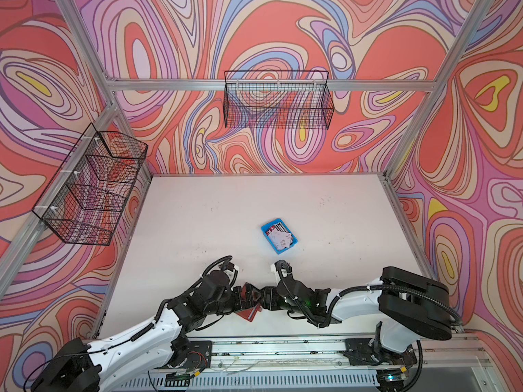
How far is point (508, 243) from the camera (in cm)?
67.0
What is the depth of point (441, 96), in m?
0.940
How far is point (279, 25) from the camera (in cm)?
81.7
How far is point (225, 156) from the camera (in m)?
1.207
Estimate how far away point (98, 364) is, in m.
0.435
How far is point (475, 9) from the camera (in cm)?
75.8
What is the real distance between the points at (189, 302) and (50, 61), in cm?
75.6
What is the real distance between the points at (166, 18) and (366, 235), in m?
1.054
